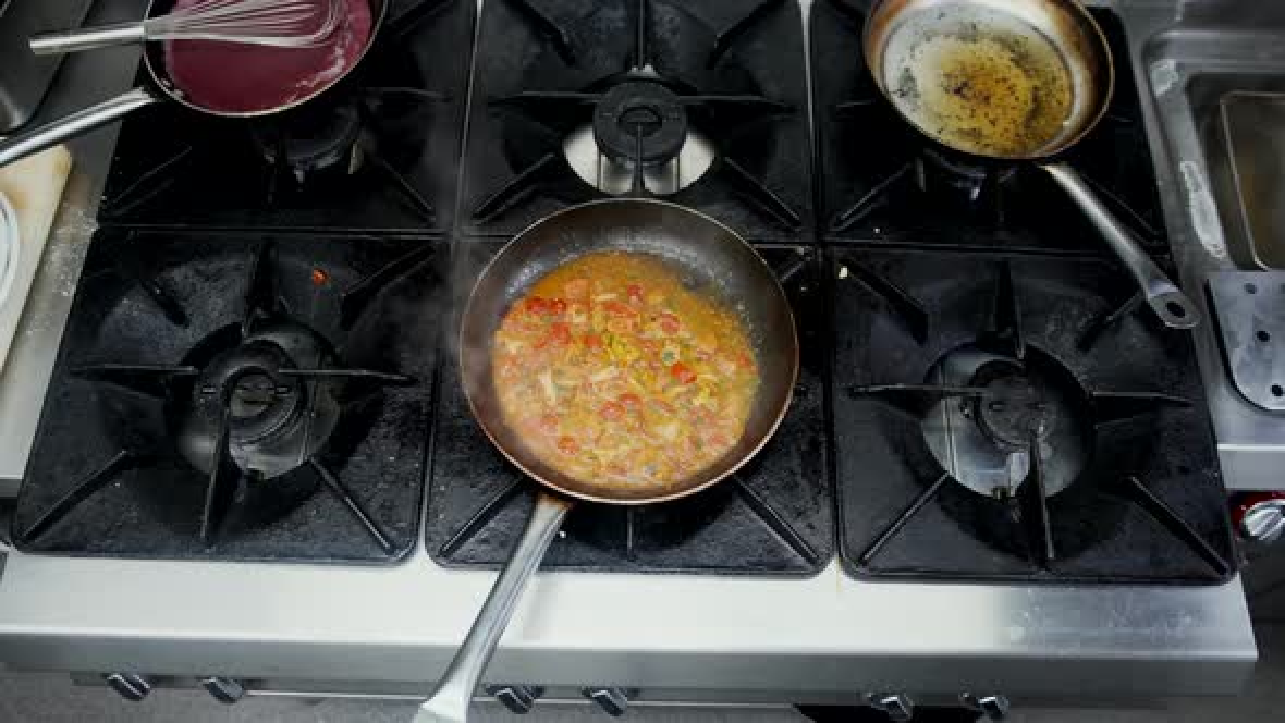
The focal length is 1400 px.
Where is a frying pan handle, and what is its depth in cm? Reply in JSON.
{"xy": [1129, 253], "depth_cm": 104.2}
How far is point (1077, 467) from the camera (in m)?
1.068
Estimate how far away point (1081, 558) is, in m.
1.017
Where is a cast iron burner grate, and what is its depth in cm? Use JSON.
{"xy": [236, 401], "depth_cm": 104.9}
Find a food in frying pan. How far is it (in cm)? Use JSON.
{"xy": [623, 371], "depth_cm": 108.0}
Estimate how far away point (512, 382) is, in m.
1.072
